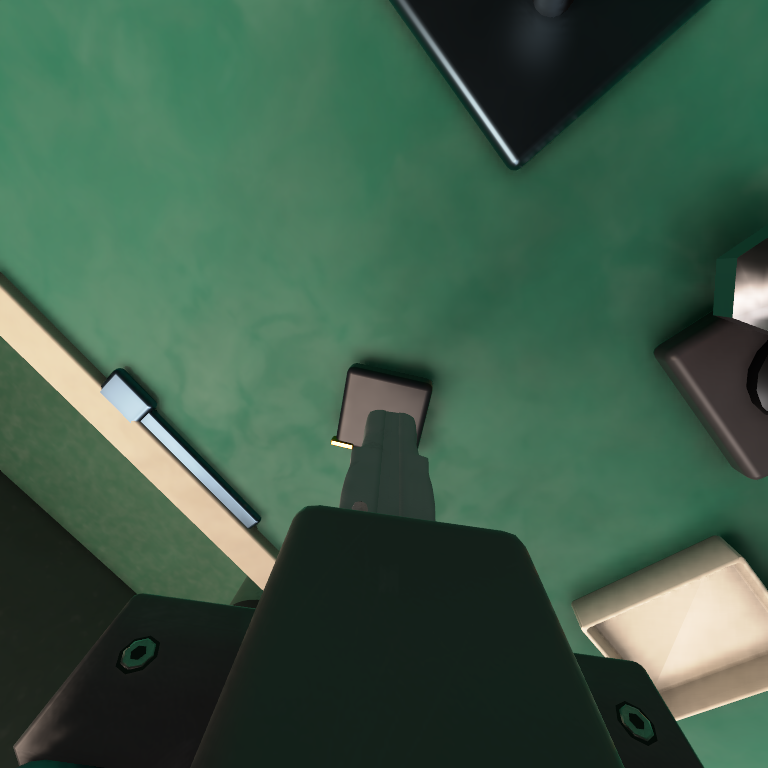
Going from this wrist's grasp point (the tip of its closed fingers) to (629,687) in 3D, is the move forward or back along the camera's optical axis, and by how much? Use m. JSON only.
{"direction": "back", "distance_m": 0.115}

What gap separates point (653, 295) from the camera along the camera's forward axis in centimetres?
18.6

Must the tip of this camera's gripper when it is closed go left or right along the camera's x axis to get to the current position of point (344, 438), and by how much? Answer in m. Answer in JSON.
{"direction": "left", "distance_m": 0.026}

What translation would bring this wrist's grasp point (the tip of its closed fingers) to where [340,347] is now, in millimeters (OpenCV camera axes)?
(-29, -42, 48)

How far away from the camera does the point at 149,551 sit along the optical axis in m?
1.406

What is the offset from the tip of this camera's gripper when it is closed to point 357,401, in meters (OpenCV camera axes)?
(-0.018, -0.010, 0.039)

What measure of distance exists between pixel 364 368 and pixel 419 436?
5.1 centimetres

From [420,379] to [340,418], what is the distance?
52 millimetres

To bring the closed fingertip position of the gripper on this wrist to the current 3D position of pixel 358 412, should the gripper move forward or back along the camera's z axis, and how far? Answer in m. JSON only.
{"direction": "forward", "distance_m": 0.041}

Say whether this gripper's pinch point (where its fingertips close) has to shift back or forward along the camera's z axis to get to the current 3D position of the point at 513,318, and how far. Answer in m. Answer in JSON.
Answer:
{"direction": "forward", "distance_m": 0.030}

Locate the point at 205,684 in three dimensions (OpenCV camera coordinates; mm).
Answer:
(-23, 38, 46)

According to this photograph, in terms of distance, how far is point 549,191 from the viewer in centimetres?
17.8

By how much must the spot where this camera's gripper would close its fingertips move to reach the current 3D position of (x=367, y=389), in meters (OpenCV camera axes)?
(-0.012, -0.017, 0.036)

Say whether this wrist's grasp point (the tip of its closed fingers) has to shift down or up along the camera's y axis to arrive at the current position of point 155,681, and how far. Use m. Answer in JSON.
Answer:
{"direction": "down", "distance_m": 0.017}

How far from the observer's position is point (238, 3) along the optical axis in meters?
0.172

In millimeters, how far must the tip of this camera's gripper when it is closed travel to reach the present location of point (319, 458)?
90

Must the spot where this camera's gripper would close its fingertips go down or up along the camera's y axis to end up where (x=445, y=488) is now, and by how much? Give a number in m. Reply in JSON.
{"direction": "down", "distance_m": 0.047}

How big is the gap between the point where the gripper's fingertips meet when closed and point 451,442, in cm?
7.0

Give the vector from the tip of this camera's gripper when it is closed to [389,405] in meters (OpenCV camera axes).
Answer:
(0.000, -0.008, 0.037)

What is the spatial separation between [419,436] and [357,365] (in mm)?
55
